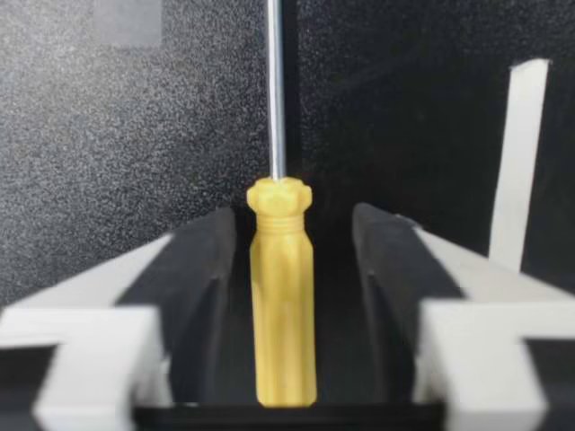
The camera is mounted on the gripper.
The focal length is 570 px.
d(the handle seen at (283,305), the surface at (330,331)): 2.2 cm
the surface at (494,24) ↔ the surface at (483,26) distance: 0.3 cm
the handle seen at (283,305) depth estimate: 15.8 cm
